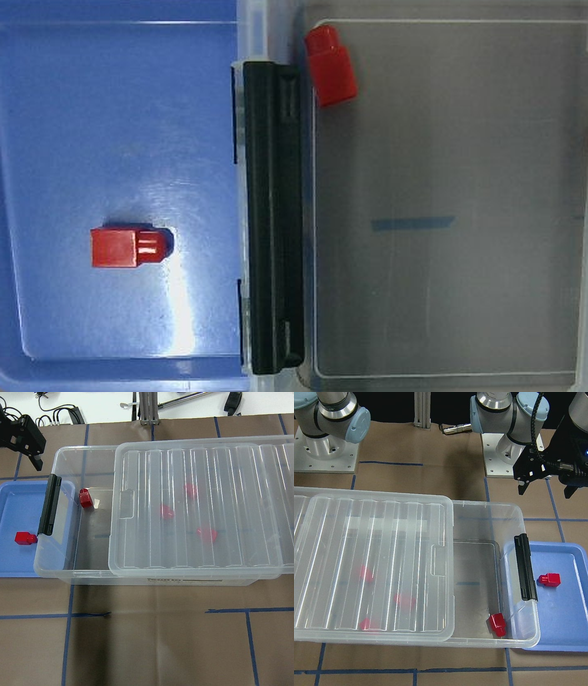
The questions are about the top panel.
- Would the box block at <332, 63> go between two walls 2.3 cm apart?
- No.
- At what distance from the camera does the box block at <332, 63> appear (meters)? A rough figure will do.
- Close to 0.45 m.
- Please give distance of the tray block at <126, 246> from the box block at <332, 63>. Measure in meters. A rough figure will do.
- The distance is about 0.22 m.
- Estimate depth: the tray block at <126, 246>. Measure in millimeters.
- About 478 mm from the camera.
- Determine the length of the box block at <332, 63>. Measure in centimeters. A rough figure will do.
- It measures roughly 6 cm.
